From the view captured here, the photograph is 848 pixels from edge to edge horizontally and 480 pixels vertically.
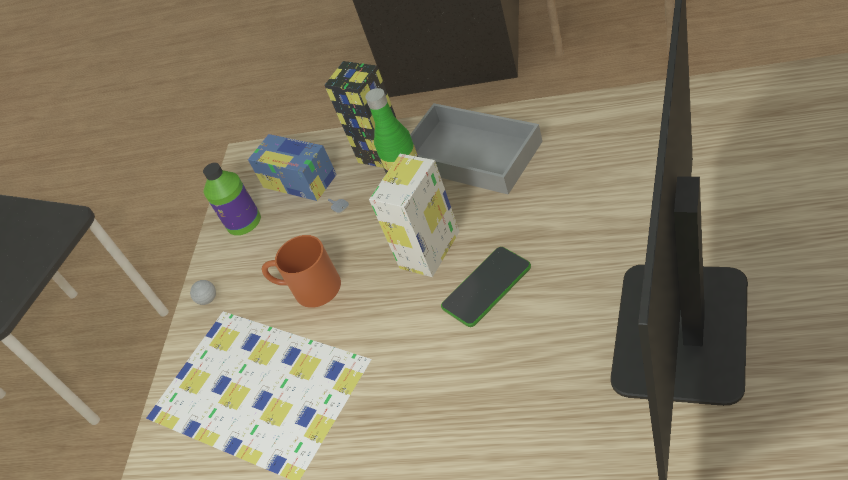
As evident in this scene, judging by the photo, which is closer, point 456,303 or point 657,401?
point 657,401

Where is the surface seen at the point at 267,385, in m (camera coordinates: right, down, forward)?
(-0.237, 0.220, 1.327)

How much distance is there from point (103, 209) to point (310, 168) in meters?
1.83

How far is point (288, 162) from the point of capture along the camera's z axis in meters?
1.54

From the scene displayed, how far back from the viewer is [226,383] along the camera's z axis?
1350 mm

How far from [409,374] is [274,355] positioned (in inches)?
9.02

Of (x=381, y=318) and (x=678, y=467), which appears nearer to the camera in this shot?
(x=678, y=467)

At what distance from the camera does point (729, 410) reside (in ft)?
3.65

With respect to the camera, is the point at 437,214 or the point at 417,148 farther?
the point at 417,148

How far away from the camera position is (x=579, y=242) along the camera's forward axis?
1352mm

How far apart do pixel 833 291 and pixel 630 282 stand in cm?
26.8

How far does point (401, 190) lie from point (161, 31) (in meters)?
2.88

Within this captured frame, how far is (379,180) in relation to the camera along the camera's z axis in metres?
1.56

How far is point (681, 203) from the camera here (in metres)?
0.99

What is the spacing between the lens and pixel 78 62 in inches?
150.32

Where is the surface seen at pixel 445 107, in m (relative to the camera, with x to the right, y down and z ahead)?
(0.039, -0.239, 1.579)

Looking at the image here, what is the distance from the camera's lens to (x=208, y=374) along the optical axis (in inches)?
53.97
